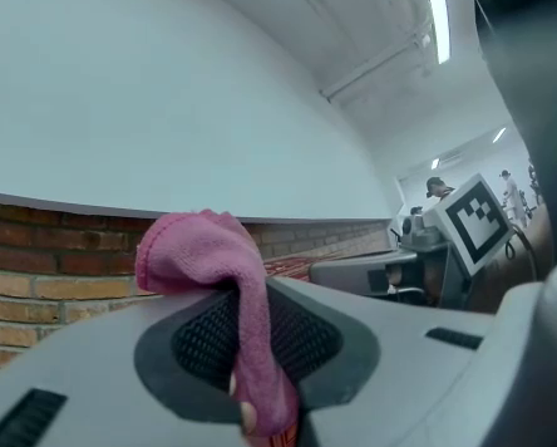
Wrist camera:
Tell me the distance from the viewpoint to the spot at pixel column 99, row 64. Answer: ~0.230 metres
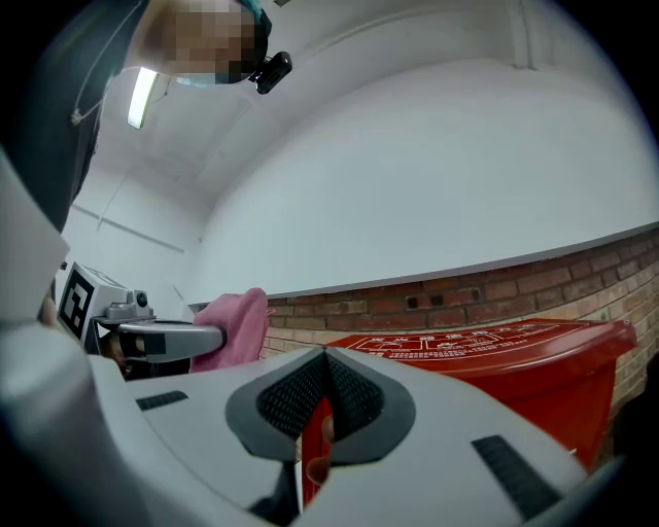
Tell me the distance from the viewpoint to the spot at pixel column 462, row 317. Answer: ~0.356 metres
